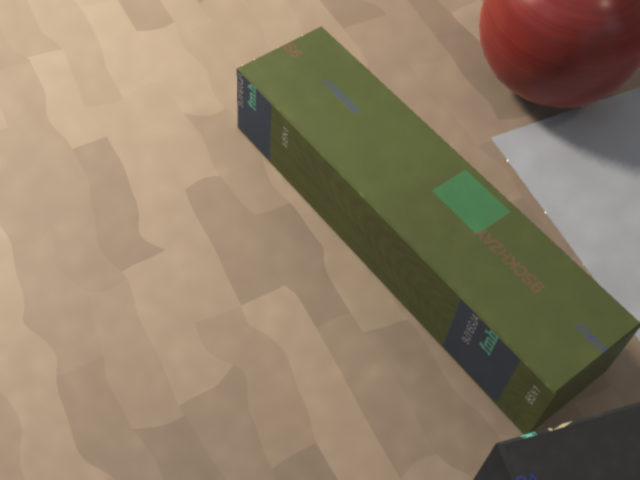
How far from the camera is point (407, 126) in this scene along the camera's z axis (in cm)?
34.5

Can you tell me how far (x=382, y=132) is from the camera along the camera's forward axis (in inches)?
13.50

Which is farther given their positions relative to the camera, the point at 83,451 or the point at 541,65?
the point at 541,65

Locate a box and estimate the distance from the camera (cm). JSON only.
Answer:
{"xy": [432, 229], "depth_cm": 31.9}

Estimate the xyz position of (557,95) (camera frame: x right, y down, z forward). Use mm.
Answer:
(101, -62, 377)

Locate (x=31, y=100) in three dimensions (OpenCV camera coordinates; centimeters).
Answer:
(-12.8, -6.2, 39.0)

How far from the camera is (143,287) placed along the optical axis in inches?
13.43

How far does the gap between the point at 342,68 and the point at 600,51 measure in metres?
0.10

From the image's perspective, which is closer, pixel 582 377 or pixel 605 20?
pixel 582 377

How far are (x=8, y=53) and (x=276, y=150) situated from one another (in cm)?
14.0

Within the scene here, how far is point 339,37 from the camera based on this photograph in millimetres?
425

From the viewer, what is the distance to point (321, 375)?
32.5cm

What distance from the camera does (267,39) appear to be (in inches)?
16.59

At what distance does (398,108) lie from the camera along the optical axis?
0.35m

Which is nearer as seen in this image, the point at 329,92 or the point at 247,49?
the point at 329,92

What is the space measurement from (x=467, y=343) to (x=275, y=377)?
0.232 feet

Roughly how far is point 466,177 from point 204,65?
0.14 metres

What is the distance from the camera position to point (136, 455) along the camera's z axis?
0.30 meters
